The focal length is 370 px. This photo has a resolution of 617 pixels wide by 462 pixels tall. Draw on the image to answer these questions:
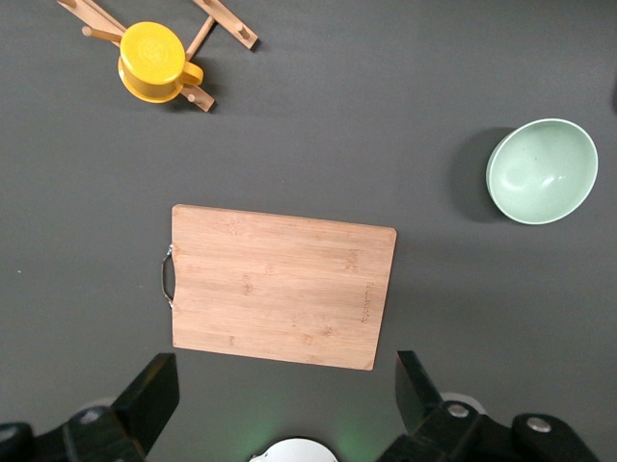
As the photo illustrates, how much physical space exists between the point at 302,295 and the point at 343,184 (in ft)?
0.590

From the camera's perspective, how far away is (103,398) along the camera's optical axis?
2.160ft

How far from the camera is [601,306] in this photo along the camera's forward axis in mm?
575

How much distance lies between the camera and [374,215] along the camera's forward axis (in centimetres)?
55.1

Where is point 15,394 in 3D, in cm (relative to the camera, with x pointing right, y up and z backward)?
(-52.8, -28.5, -66.4)

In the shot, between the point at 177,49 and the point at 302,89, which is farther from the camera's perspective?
the point at 302,89

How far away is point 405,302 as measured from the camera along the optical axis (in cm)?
58.6

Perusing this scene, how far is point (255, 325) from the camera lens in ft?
1.948

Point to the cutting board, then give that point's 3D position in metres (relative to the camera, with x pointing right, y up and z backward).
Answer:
(280, 285), at (-0.048, -0.077, -0.572)

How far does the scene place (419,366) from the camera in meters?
0.135

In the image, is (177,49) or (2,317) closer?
(177,49)

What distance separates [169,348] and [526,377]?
0.597 meters

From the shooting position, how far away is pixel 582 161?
479mm

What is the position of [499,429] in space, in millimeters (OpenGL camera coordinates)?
(53, -55, -104)

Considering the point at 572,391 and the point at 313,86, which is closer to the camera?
the point at 313,86

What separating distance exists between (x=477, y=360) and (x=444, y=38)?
0.488m

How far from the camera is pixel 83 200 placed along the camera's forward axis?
1.845ft

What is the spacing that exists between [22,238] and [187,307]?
281 millimetres
